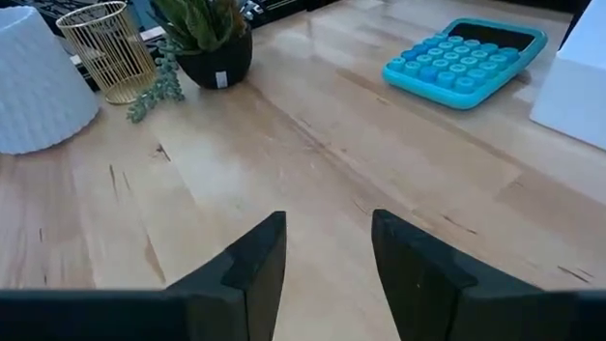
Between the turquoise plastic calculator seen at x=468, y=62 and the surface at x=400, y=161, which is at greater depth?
The turquoise plastic calculator seen at x=468, y=62.
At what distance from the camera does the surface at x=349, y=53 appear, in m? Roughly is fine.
0.42 metres.
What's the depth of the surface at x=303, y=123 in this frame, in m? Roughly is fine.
0.32 metres.
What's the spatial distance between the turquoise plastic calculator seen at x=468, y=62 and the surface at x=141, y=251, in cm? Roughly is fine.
34 centimetres.
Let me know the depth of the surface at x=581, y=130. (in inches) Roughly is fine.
10 inches.
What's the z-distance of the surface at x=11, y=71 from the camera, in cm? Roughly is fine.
30 centimetres.
